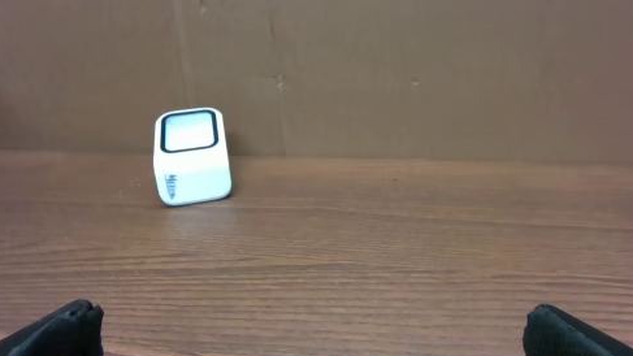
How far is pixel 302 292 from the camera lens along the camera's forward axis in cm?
37.8

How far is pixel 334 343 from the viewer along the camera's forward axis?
1.066 feet

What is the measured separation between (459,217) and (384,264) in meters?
0.124

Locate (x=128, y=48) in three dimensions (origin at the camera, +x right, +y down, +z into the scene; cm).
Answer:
(-28.6, -19.6, 63.8)

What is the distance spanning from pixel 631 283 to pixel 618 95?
289 mm

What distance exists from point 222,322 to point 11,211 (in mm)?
381

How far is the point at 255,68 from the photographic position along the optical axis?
612 mm

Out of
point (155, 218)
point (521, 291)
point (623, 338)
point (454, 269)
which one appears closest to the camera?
point (623, 338)

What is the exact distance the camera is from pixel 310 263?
0.417 m

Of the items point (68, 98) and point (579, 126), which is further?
point (68, 98)

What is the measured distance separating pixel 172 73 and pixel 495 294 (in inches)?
21.01

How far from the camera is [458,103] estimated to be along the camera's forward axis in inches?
22.78

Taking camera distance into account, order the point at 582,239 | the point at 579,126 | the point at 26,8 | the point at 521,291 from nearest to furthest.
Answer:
1. the point at 521,291
2. the point at 582,239
3. the point at 579,126
4. the point at 26,8

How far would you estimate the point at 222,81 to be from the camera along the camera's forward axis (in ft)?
2.069

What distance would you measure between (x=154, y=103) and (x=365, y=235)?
419 millimetres

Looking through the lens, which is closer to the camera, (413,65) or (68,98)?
(413,65)

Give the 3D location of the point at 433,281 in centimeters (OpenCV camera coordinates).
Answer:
(10.6, 9.3, 38.1)

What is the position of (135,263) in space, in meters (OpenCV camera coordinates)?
(-0.183, 0.086, 0.431)

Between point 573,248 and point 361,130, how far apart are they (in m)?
0.315

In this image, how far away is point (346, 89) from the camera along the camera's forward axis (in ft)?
1.970

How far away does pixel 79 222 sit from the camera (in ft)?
1.673

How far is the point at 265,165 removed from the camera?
63.1 cm

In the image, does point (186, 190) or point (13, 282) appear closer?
point (13, 282)
